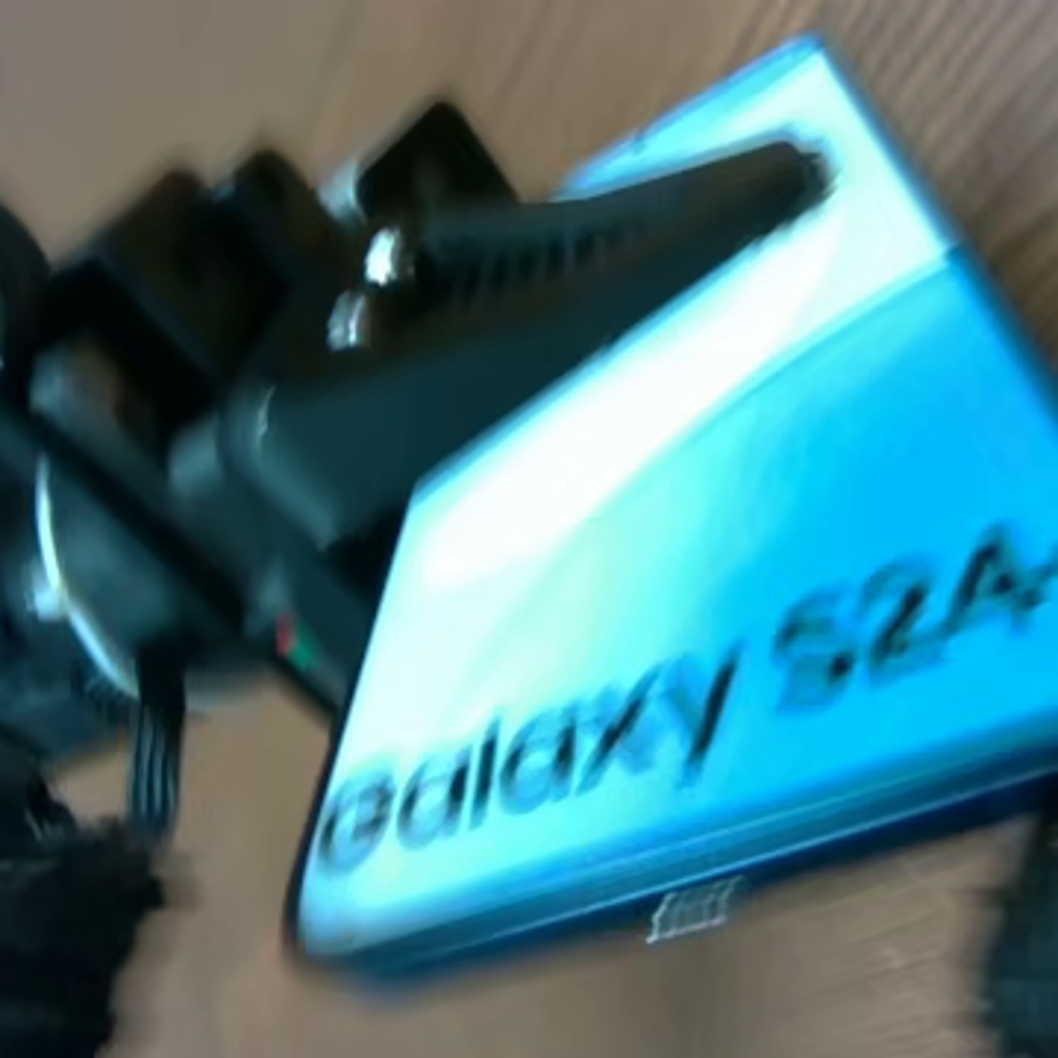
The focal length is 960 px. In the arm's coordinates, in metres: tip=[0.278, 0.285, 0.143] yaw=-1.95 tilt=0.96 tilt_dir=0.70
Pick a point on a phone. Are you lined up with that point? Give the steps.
Phone: at (786, 633)
Going straight down, the gripper lands at: (577, 875)
Gap right in the image ≈ 0.025 m
Gap up in the image ≈ 0.027 m
Image right, in the arm's axes = (cos(yaw), sin(yaw)) = (cos(-1.95), sin(-1.95)) = (-0.370, -0.929)
Image up, in the arm's axes = (-sin(yaw), cos(yaw)) = (0.929, -0.370)
Move = gap right × image right + gap up × image up = 0.025 × (-0.370, -0.929) + 0.027 × (0.929, -0.370) = (0.016, -0.033) m
New position = tip + move = (0.278, 0.285) + (0.016, -0.033) = (0.294, 0.252) m
Distance to move = √(0.016² + (-0.033)²) = 0.037 m
Lined up (within 0.02 m)? 0.037 ≥ 0.02, so no
